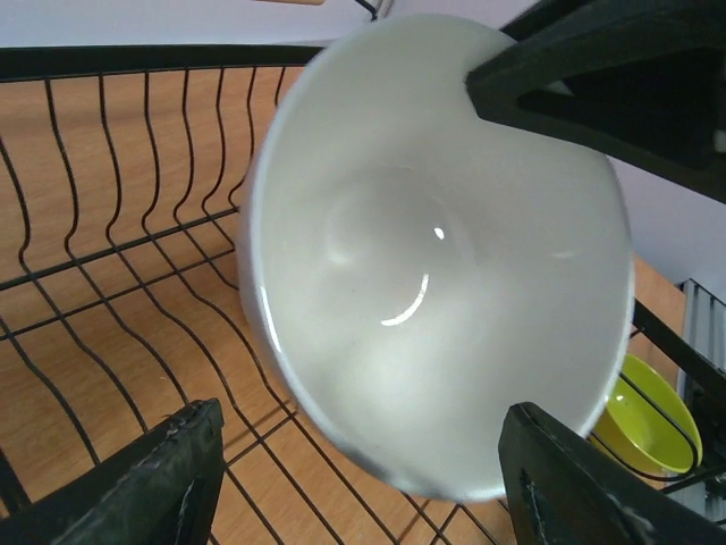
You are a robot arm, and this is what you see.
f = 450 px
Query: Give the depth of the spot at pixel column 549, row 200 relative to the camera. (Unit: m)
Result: Maybe 0.144 m.
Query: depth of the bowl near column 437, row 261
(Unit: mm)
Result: Roughly 163 mm from the viewpoint.
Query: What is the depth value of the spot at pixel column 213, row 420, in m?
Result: It's roughly 0.090 m from the lens.
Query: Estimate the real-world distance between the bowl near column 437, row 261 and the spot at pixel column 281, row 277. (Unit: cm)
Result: The distance is about 6.2 cm.
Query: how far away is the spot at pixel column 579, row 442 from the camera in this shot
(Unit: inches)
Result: Maybe 2.8 in.
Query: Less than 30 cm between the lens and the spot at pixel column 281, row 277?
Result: Yes.
